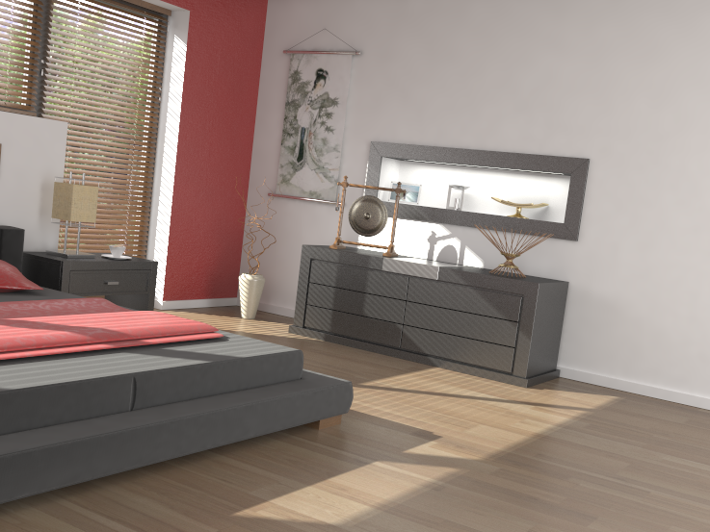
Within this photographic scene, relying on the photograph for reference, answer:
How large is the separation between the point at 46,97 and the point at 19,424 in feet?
11.2

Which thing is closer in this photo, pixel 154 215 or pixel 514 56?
pixel 514 56

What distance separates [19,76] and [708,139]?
4.05m

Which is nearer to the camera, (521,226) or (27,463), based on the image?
(27,463)

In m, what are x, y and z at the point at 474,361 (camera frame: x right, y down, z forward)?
(0.71, 0.57, 5.06)

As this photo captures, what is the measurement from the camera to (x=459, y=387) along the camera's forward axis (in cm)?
467

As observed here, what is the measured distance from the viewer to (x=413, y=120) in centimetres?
593

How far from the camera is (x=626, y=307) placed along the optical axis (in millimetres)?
5120

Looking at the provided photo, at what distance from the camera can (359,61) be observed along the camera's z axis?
243 inches

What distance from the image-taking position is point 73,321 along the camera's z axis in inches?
130

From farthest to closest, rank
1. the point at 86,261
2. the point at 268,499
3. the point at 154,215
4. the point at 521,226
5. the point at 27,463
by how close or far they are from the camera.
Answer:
the point at 154,215 > the point at 521,226 > the point at 86,261 > the point at 268,499 > the point at 27,463

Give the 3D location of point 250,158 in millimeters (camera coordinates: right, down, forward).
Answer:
(-812, -842, 6731)

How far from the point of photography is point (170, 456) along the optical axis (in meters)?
2.76

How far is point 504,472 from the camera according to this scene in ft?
10.5

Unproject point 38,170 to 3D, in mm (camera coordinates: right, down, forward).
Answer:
(-1850, -555, 5054)

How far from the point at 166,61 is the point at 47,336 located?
3.58 m

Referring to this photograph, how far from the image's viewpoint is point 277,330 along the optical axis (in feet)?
19.2

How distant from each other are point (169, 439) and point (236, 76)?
424 centimetres

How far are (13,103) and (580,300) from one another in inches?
143

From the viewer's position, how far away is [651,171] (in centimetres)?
504

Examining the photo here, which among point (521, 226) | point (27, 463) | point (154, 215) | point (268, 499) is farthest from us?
point (154, 215)

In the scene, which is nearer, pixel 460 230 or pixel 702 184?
pixel 702 184

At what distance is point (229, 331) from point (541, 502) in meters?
3.07
